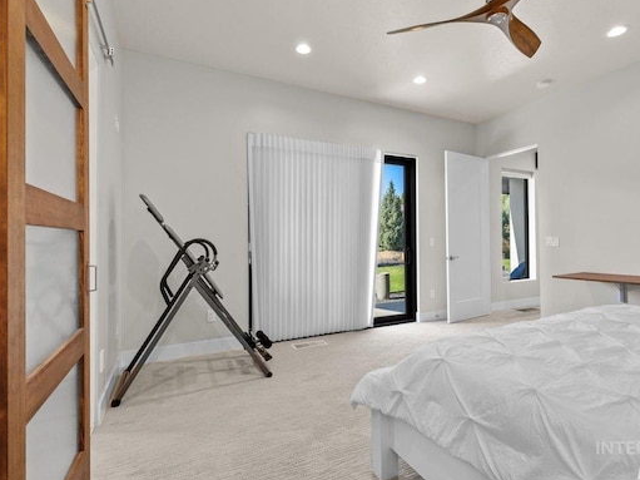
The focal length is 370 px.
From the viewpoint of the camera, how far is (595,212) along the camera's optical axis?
12.8ft

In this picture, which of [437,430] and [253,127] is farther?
[253,127]

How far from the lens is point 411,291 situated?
5.12m

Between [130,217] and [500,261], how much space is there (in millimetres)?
5255

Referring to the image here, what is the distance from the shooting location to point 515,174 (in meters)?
6.25

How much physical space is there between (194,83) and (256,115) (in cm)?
66

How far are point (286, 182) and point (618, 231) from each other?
11.9 feet

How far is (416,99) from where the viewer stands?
4.68 meters

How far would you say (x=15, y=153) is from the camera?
892 millimetres

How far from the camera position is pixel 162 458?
199 cm

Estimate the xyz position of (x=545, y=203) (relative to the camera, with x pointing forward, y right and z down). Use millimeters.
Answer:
(4451, 2866, -460)

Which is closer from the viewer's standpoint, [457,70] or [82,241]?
[82,241]

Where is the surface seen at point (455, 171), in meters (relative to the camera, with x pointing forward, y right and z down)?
(5.02, 1.90, -0.96)

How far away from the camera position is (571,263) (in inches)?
163

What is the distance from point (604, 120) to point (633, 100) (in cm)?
30

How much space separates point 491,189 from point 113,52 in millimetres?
5286

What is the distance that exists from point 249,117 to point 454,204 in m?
2.91

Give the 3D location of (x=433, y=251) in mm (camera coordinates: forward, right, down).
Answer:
(5163, 1652, 165)

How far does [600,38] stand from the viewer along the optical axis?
3.16m

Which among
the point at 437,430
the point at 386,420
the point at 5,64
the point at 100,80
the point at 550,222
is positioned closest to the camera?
the point at 5,64

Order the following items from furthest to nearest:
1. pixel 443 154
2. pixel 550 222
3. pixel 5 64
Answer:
pixel 443 154, pixel 550 222, pixel 5 64

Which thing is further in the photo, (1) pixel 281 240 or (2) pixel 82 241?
(1) pixel 281 240

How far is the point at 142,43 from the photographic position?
3.53 meters
